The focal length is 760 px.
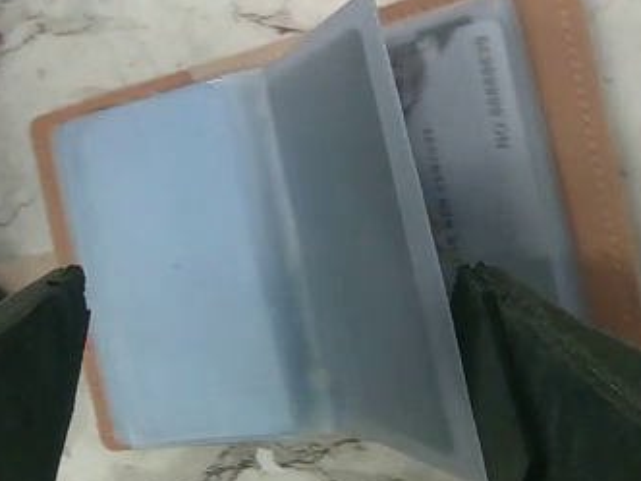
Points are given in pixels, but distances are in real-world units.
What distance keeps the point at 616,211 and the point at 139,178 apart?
0.395ft

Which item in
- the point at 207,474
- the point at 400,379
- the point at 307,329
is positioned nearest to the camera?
the point at 400,379

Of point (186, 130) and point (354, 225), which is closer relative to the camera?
point (354, 225)

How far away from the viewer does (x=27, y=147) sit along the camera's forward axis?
240 millimetres

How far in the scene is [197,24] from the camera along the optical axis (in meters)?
0.21

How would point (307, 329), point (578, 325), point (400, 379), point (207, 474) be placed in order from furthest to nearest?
point (207, 474) → point (307, 329) → point (400, 379) → point (578, 325)

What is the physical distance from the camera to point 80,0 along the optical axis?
0.731 feet

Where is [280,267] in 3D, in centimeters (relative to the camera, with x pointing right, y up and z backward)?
(-1.0, -0.7, -19.5)

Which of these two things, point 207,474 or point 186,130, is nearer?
point 186,130

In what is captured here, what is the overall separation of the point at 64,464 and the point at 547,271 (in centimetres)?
17.2

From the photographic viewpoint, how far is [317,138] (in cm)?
17.4

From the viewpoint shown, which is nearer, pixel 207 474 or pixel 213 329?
pixel 213 329

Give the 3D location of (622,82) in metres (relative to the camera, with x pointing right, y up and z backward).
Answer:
(0.066, 0.035, -0.165)

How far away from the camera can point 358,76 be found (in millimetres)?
155

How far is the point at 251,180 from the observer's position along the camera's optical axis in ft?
0.63

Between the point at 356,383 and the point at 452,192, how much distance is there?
51mm

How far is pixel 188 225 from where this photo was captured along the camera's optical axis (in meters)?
0.20

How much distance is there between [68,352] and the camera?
0.454ft

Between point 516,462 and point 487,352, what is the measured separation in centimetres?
2.2

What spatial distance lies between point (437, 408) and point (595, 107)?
0.07 m

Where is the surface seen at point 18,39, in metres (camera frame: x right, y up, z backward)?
(-0.096, 0.064, -0.235)

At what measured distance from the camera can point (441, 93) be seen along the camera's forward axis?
17.4 cm

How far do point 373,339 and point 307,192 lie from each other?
3.8cm
